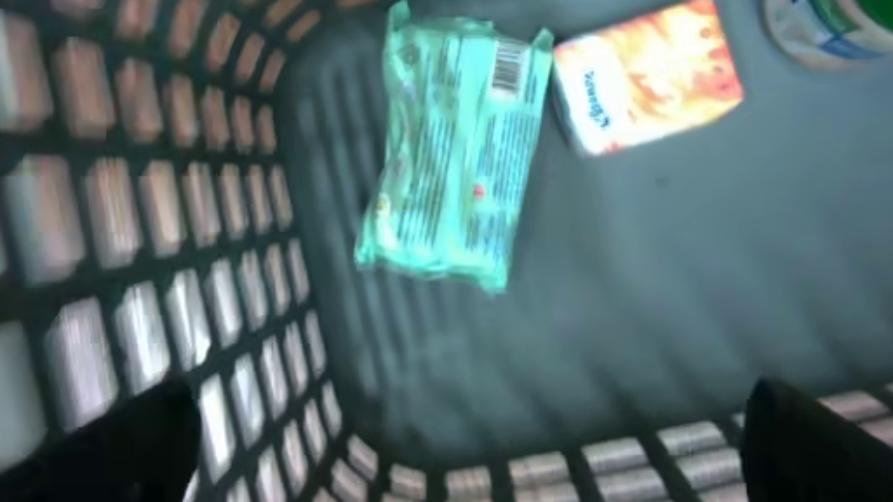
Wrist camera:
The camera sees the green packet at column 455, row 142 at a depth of 261 millimeters.
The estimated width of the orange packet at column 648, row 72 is 56 millimeters.
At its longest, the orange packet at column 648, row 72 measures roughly 79 millimeters.
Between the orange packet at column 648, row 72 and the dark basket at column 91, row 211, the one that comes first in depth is the dark basket.
